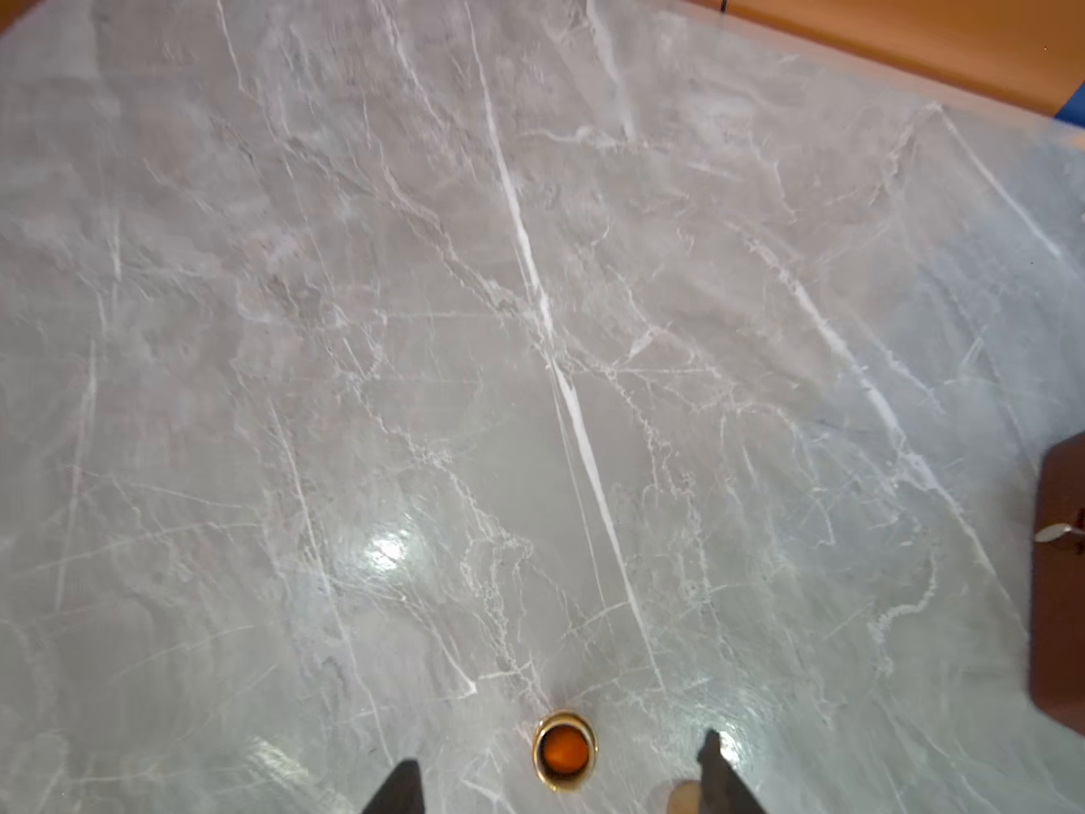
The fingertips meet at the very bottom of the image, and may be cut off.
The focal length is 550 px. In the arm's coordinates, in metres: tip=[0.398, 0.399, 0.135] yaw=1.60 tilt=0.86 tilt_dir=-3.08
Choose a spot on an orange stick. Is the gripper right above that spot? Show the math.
Orange stick: pixel (565, 750)
Going straight down, the gripper lands at: (575, 767)
Gap right in the image ≈ -0.003 m
Gap up in the image ≈ 0.004 m
Image right, in the arm's axes = (cos(yaw), sin(yaw)) = (cos(1.60), sin(1.60)) = (-0.029, 1.000)
Image up, in the arm's axes = (-sin(yaw), cos(yaw)) = (-1.000, -0.029)
Move = gap right × image right + gap up × image up = -0.003 × (-0.029, 1.000) + 0.004 × (-1.000, -0.029) = (-0.004, -0.003) m
Goal = tip + move = (0.398, 0.399) + (-0.004, -0.003) = (0.394, 0.396) m
Distance to move = √((-0.004)² + (-0.003)²) = 0.005 m
Lined up (within 0.02 m)? 0.005 < 0.02, so yes
